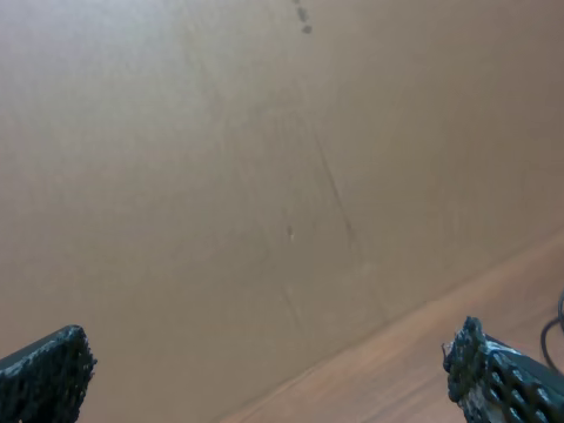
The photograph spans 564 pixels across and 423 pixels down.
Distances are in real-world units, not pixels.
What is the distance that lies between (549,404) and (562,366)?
0.510 metres

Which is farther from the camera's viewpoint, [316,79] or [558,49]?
[558,49]

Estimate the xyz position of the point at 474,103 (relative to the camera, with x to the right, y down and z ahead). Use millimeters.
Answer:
(349, -195, 694)

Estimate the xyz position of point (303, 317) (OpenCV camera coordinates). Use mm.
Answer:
(37, 180, 646)

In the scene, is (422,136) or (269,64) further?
(422,136)

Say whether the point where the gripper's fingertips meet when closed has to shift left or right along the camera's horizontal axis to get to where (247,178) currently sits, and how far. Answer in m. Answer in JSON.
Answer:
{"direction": "left", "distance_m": 0.053}

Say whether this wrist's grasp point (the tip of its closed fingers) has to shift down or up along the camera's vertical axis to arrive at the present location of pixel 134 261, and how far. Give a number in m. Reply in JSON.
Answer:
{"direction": "down", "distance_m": 0.042}

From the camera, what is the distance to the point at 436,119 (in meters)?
0.679

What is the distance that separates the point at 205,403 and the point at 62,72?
21.47 inches

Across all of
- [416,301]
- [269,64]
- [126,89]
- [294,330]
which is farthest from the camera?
[416,301]

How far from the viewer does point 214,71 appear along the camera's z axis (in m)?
0.582

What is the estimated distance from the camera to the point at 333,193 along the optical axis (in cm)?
64.4

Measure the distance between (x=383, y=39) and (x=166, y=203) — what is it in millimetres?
449

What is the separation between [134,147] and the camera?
56.3 centimetres

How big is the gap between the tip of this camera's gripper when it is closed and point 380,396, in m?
0.506

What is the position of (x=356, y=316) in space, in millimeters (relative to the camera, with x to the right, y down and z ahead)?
(130, 184, 669)

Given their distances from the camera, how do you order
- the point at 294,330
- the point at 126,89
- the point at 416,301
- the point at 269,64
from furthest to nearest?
the point at 416,301
the point at 294,330
the point at 269,64
the point at 126,89

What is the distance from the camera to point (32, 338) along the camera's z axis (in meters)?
0.544

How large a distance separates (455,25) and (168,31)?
0.489m

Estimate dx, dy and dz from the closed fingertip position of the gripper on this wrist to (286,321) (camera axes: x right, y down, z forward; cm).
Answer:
(0.9, 15.0, 54.3)

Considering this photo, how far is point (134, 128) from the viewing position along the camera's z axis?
560mm

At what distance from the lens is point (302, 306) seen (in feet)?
2.112

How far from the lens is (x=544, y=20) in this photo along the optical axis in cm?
71.4

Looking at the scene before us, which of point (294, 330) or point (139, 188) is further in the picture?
point (294, 330)

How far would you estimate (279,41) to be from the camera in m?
0.603

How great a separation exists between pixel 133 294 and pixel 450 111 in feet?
2.030

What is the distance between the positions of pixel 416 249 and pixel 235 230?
0.328 m
